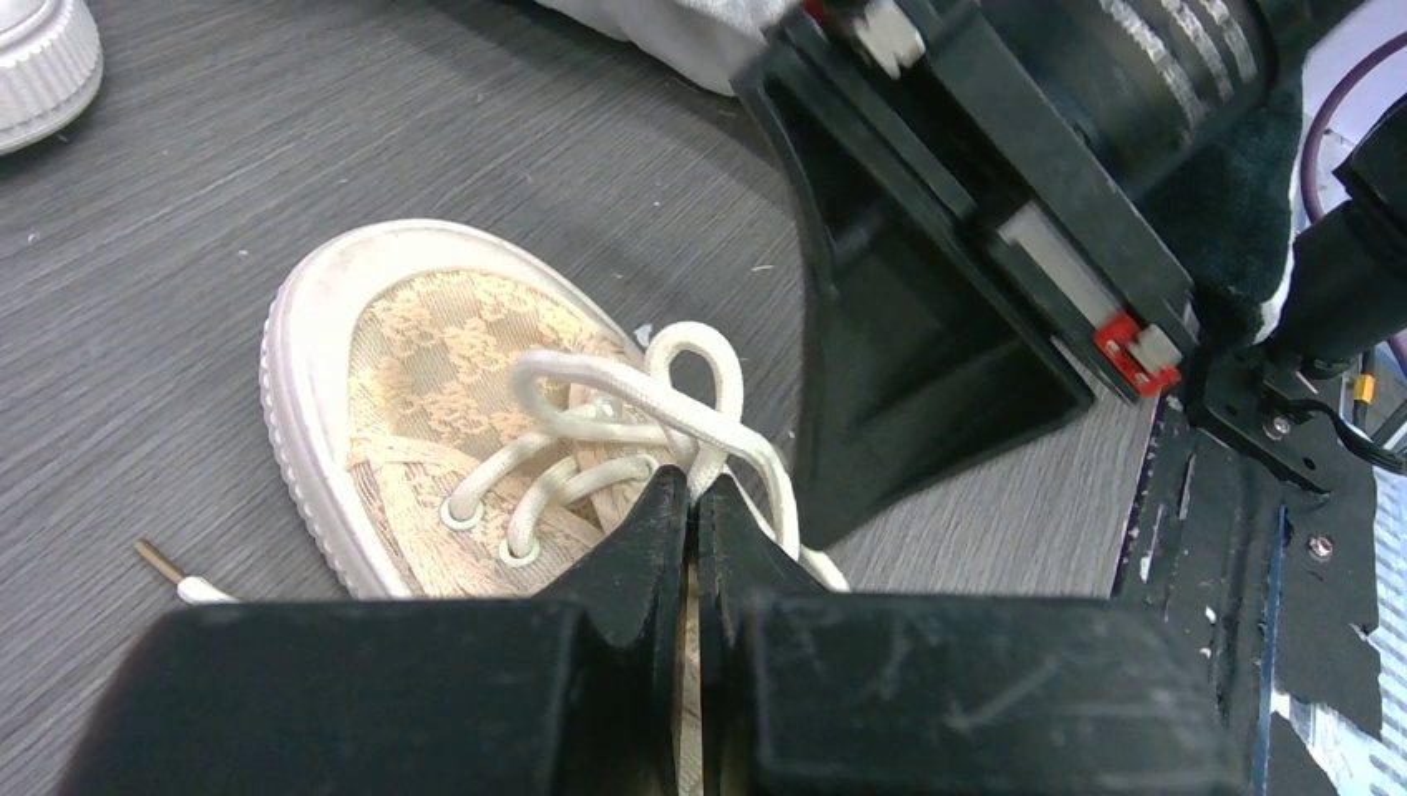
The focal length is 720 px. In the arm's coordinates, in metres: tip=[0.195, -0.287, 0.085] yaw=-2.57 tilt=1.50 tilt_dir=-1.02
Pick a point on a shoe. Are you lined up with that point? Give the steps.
Shoe: pixel (50, 50)
Where the gripper would land if lowered vertically: (691, 488)
Error right in the picture: about -0.187 m
Error up in the picture: about 0.132 m
Picture right, in the arm's axes = (cos(yaw), sin(yaw)) = (cos(-2.57), sin(-2.57)) = (-0.841, -0.541)
Picture up, in the arm's axes = (-sin(yaw), cos(yaw)) = (0.541, -0.841)
Move = error right * picture right + error up * picture up = -0.187 * (-0.841, -0.541) + 0.132 * (0.541, -0.841) = (0.229, -0.010) m
Target = tip + move = (0.195, -0.287) + (0.229, -0.010) = (0.424, -0.297) m
Length of the move = sqrt(0.229^2 + (-0.010)^2) = 0.229 m
Lined up (within 0.02 m)? 0.229 >= 0.02, so no
